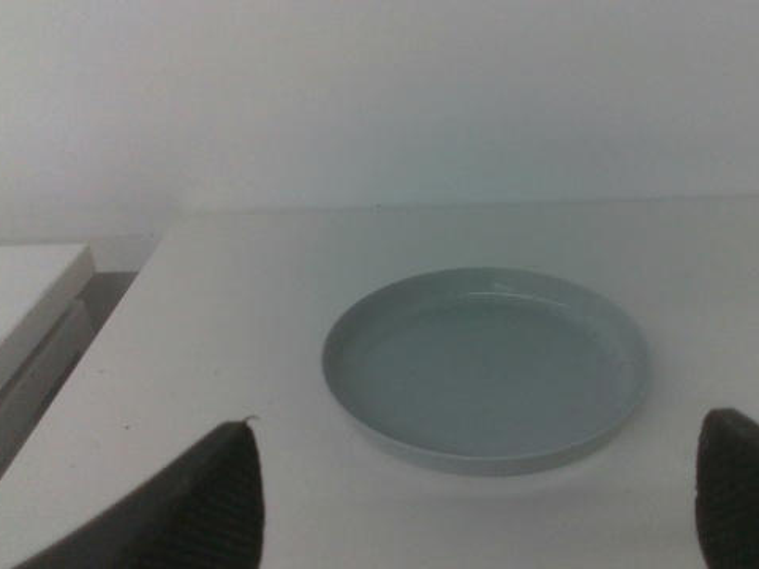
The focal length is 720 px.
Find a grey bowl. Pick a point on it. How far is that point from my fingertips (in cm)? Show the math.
Where the fingertips would meet: at (480, 471), depth ≈ 11.9 cm
Grey bowl: at (486, 357), depth ≈ 42.7 cm
Forward = object depth - fingertip depth = 42.7 - 11.9 = 30.8 cm
Right of the fingertips ≈ 1.4 cm
Down from the fingertips ≈ 1.3 cm
Total distance = √(forward² + right² + down²) = √(30.8² + 1.4² + 1.3²) = 30.9 cm
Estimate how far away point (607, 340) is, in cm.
43.7
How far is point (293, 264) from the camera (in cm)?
54.2
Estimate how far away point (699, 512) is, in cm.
11.8
